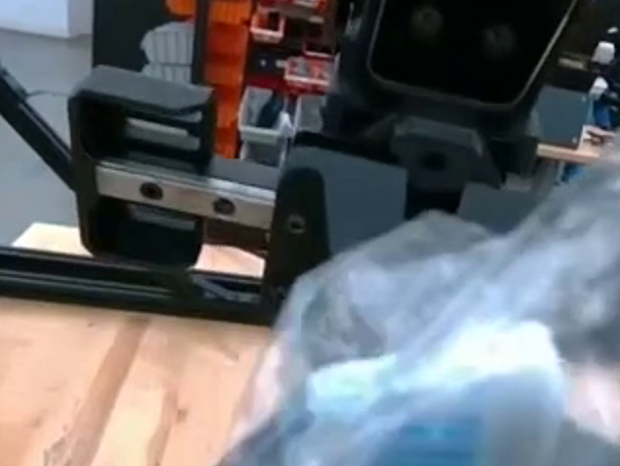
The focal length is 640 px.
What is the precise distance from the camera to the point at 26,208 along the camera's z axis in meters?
2.664

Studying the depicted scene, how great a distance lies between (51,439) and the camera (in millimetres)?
460

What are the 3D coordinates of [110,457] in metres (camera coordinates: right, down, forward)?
(-0.144, 0.162, 0.454)

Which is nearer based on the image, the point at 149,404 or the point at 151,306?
the point at 149,404

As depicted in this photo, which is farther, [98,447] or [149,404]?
[149,404]

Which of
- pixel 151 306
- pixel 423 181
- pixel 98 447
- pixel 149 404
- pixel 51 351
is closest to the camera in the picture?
pixel 423 181

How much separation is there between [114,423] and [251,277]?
254 millimetres

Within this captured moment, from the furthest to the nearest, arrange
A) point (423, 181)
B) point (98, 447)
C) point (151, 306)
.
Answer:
point (151, 306) → point (98, 447) → point (423, 181)

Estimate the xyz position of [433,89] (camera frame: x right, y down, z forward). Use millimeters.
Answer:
(33, -38, 170)

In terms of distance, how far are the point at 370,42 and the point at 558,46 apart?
0.047 m

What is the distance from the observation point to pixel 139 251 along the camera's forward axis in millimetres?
194

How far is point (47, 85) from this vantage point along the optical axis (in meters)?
4.099

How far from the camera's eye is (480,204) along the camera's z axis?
148 mm

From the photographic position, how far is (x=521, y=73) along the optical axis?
0.163m

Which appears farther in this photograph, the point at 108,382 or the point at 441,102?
the point at 108,382

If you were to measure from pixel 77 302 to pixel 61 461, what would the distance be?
0.724 feet

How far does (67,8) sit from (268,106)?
3126mm

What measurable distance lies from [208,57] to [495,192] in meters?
2.503

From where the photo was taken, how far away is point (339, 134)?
6.62 inches

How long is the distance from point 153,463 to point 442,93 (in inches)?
14.92

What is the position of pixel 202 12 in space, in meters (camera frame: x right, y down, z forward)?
(-0.403, -0.829, 2.441)

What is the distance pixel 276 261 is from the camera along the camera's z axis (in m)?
0.165

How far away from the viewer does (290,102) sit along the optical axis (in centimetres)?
230.5
